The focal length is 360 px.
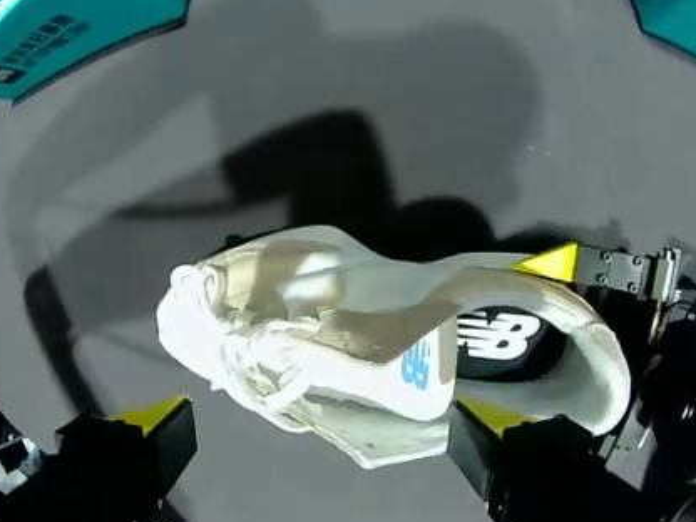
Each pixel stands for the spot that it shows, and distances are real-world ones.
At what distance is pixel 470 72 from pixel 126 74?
1.010 ft

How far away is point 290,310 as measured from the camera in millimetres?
173

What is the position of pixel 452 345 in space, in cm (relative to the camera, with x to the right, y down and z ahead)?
(4.5, 3.6, 14.5)

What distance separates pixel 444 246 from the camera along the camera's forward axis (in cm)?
22.8

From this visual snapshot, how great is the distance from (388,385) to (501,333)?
0.258ft

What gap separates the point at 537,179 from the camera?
8.20 inches

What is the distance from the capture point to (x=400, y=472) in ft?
0.84

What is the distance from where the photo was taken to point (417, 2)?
0.673 ft

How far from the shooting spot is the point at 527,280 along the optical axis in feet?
0.48

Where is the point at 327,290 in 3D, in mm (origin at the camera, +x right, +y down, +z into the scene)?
(-10, 14, 171)

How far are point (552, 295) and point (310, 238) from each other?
155 mm

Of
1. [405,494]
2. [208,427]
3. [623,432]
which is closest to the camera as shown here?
[623,432]

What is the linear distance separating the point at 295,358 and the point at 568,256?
0.481 ft

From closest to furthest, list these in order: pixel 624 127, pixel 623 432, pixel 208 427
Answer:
1. pixel 623 432
2. pixel 624 127
3. pixel 208 427

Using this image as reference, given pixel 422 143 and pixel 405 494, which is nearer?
pixel 422 143

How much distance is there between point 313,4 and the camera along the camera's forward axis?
0.22 meters

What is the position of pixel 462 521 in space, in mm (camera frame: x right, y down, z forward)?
(109, 240, 251)

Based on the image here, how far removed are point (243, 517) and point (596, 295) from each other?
401mm

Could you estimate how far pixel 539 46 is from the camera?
19.2 cm

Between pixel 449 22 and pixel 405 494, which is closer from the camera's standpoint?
pixel 449 22

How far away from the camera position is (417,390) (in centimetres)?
14.5

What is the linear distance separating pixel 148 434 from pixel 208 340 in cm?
12.4

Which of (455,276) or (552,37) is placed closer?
(455,276)
